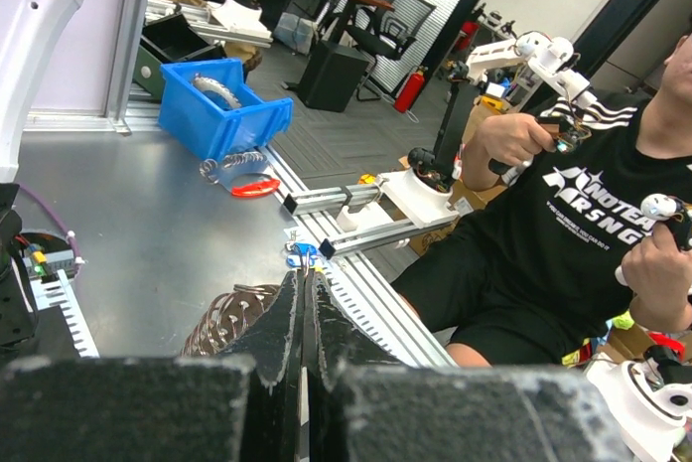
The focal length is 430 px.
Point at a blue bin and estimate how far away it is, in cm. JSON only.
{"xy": [214, 131], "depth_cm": 72.3}
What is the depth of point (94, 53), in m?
0.66
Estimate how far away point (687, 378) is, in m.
0.65
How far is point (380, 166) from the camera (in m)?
2.97
